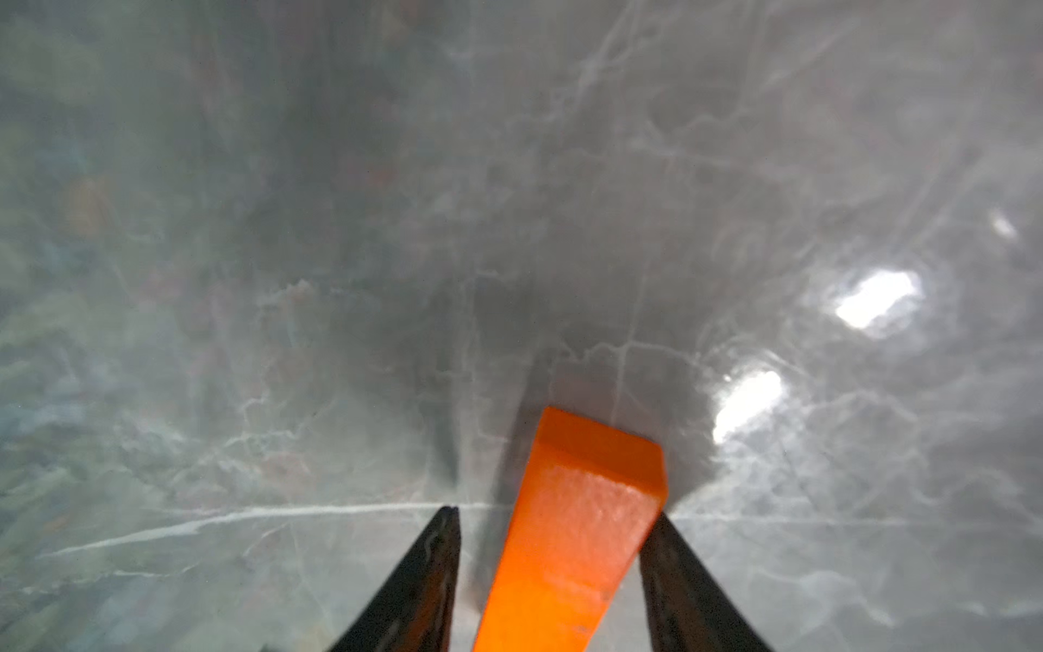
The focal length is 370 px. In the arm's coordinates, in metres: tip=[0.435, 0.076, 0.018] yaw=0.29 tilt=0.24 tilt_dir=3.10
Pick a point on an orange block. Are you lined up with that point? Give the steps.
Orange block: pixel (569, 536)
Going straight down, the gripper lands at: (534, 529)
Gap right in the image ≈ 0.010 m
Gap up in the image ≈ 0.010 m
Image right, in the arm's axes = (cos(yaw), sin(yaw)) = (cos(0.29), sin(0.29)) = (0.958, 0.286)
Image up, in the arm's axes = (-sin(yaw), cos(yaw)) = (-0.286, 0.958)
Move = gap right × image right + gap up × image up = 0.010 × (0.958, 0.286) + 0.010 × (-0.286, 0.958) = (0.007, 0.012) m
New position = tip + move = (0.435, 0.076) + (0.007, 0.012) = (0.442, 0.088) m
Distance to move = √(0.007² + 0.012²) = 0.014 m
Lined up (within 0.02 m)? 0.014 < 0.02, so yes
